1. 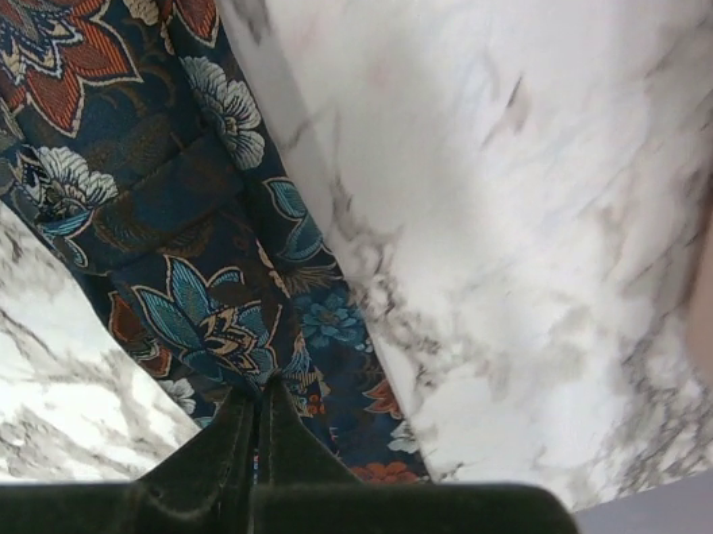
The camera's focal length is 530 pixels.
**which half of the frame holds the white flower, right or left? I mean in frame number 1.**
Left.

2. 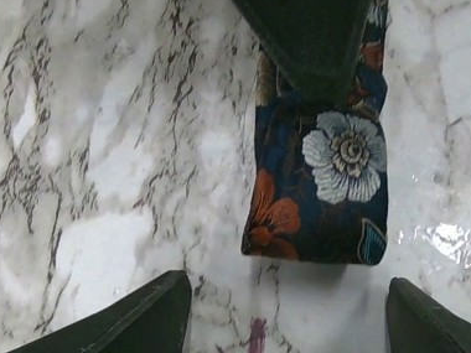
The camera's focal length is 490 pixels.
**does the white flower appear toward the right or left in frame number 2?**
Right.

